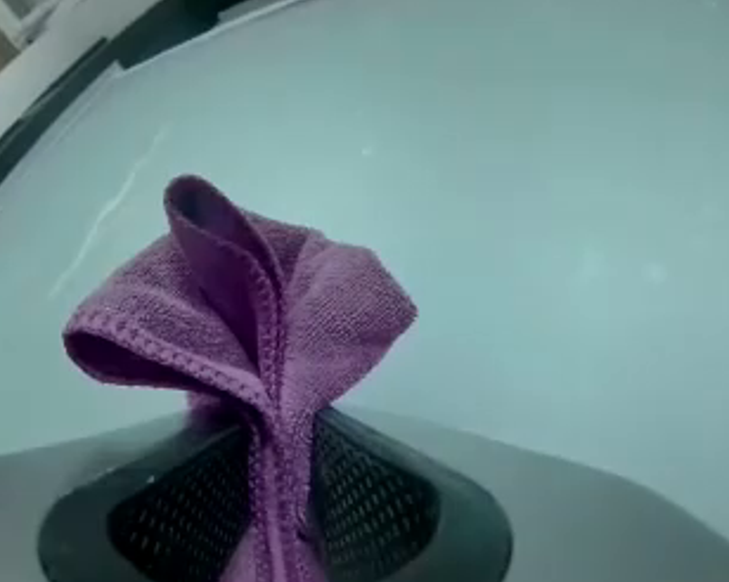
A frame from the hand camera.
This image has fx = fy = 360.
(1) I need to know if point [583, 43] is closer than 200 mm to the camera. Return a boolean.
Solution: false
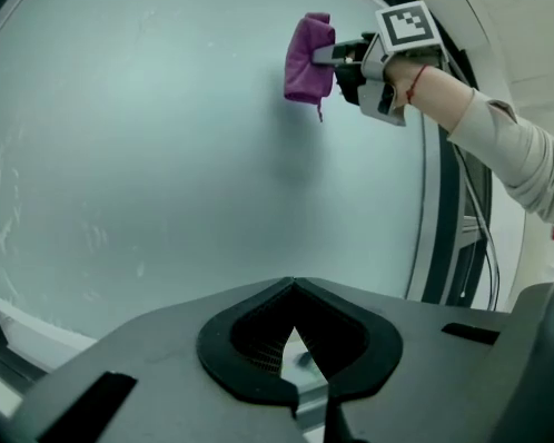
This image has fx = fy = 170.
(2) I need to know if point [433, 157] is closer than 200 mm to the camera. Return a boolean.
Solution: false
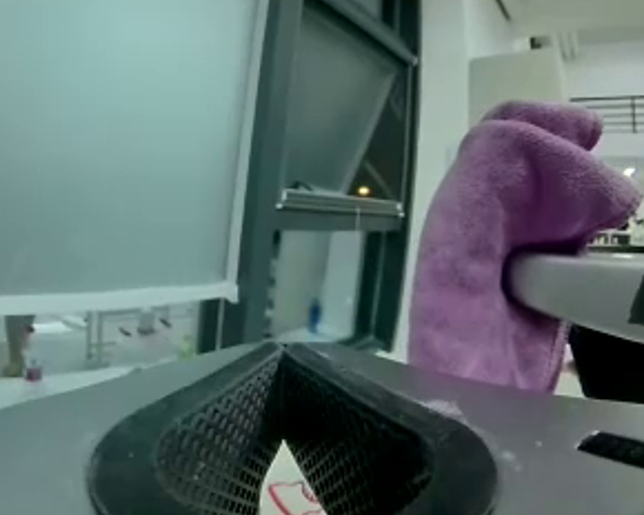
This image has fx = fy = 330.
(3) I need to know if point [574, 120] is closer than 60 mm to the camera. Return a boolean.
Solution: false
